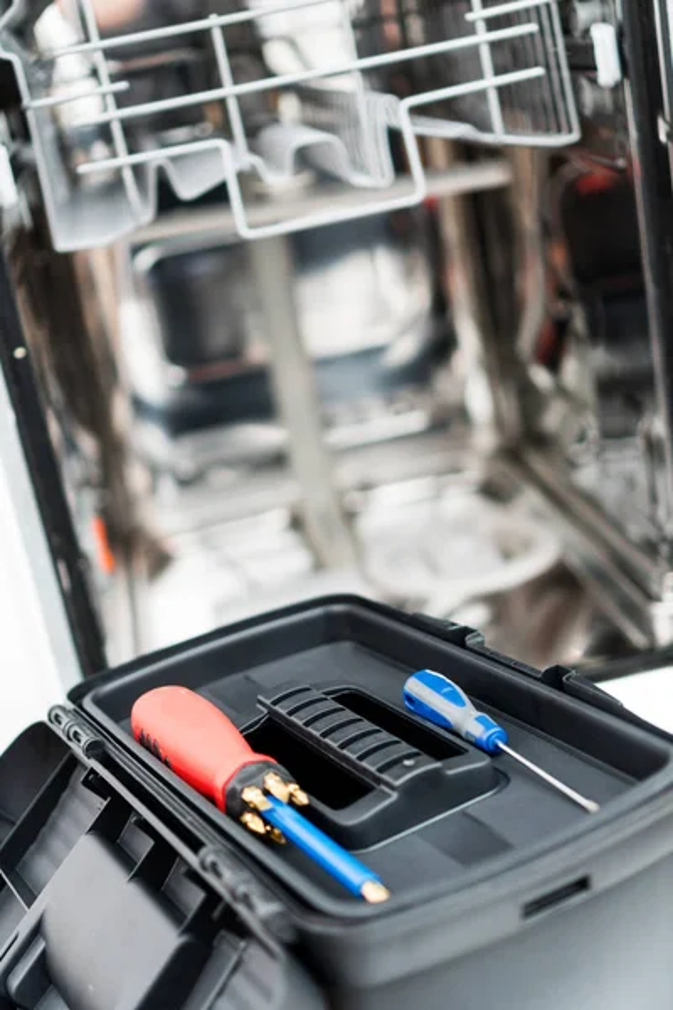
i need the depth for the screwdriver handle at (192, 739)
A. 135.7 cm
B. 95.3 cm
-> B
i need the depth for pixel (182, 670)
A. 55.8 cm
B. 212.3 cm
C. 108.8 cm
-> C
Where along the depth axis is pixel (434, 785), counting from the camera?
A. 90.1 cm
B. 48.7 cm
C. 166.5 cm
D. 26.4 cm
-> A
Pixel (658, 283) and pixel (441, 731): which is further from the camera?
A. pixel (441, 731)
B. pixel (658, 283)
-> B
